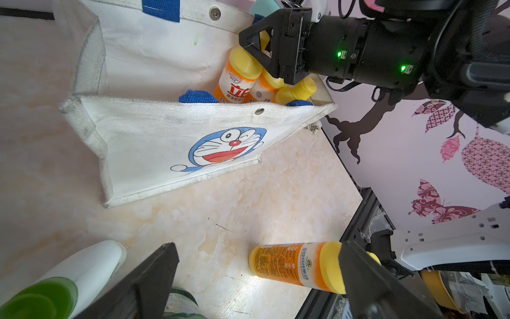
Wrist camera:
Does shifting the gripper leftward increase its distance from the smooth yellow cap @ (x=245, y=64)? Format: JSON
Answer:
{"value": false}
Relative to the white shopping bag @ (x=169, y=144), how far left/right, up/down and forward/back is the smooth yellow cap @ (x=245, y=64), using the camera's directions? Answer in cm. Round it. Positive means right and down and forward. Format: JSON
Answer:
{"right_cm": 8, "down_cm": -11, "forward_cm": 7}
